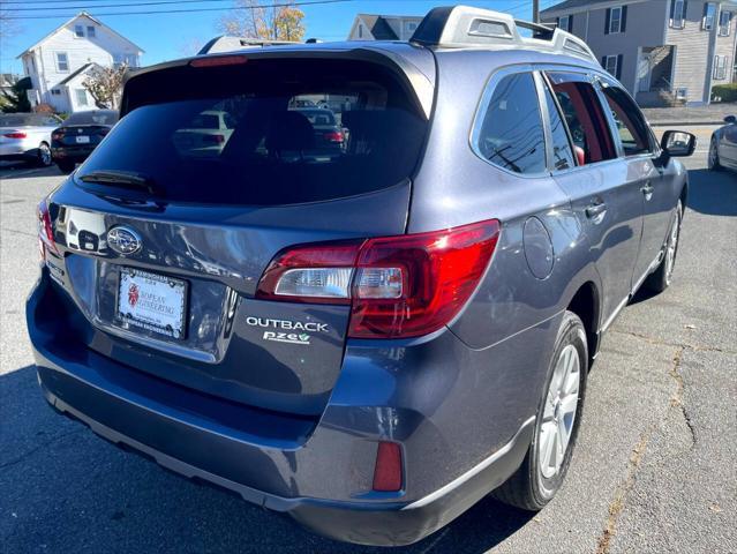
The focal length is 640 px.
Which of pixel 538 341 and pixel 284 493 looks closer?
pixel 284 493

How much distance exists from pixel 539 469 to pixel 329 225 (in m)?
1.39

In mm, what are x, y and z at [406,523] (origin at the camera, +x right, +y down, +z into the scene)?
(112, 727, 1876)

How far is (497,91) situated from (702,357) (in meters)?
2.77

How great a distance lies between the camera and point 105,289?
2338mm

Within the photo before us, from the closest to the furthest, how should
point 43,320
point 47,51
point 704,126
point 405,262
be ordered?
point 405,262 → point 43,320 → point 704,126 → point 47,51

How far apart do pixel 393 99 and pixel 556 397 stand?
4.69ft

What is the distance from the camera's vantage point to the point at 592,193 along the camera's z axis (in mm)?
2887

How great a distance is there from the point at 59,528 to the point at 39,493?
311 millimetres

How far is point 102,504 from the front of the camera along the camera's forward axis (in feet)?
9.19

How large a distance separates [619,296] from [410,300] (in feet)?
7.37

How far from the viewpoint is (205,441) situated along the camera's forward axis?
1.99m

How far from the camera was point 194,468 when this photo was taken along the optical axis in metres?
2.08

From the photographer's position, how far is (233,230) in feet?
6.31

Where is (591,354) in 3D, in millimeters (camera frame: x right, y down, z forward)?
(1117, 391, 3188)

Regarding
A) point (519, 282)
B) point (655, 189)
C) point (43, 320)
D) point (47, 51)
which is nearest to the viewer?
point (519, 282)

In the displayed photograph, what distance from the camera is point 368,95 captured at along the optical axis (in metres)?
2.11

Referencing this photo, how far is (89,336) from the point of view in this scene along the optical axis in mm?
2479

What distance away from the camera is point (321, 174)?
1.99 meters

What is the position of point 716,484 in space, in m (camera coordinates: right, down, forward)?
(1.56, 0.93, 2.85)

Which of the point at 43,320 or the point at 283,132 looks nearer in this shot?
the point at 283,132

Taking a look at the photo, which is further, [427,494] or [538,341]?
[538,341]

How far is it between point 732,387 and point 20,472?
153 inches
